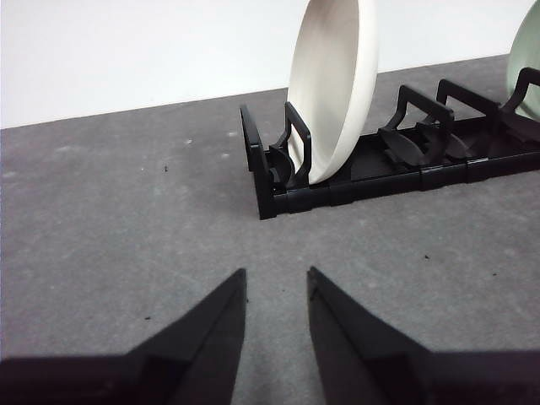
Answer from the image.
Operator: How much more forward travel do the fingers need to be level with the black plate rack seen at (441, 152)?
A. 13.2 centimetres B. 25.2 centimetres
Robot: B.
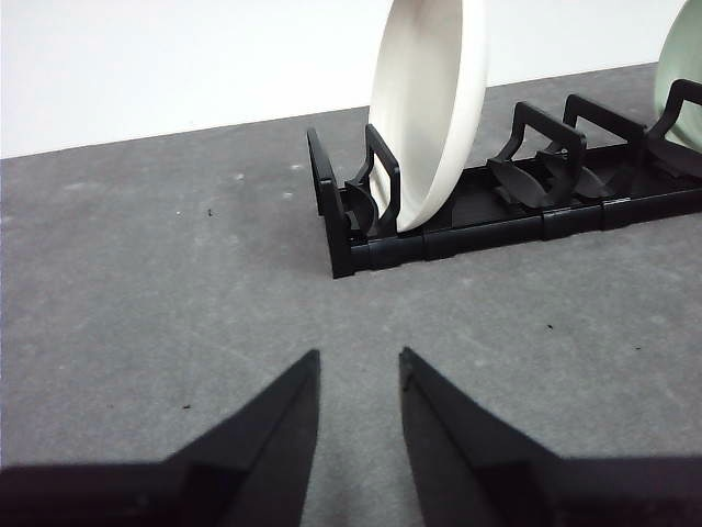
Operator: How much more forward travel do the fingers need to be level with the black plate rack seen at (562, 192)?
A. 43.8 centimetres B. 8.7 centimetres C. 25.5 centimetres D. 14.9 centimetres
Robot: C.
